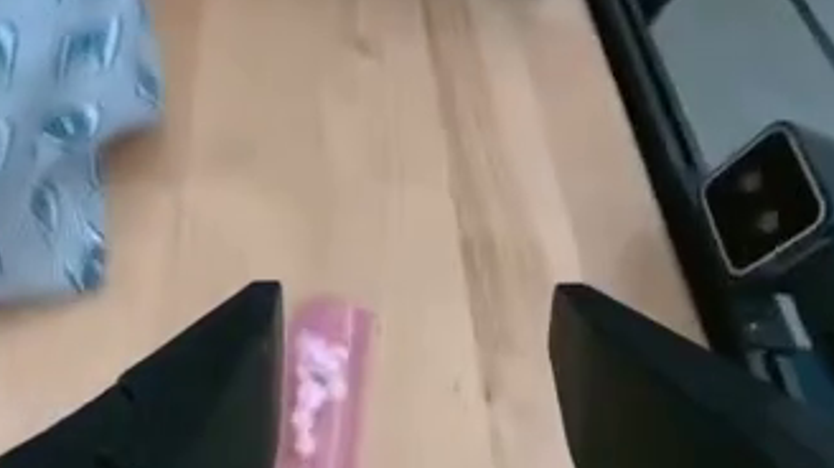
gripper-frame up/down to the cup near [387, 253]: can't see any cup
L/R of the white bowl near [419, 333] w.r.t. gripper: no white bowl visible
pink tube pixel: [324, 428]
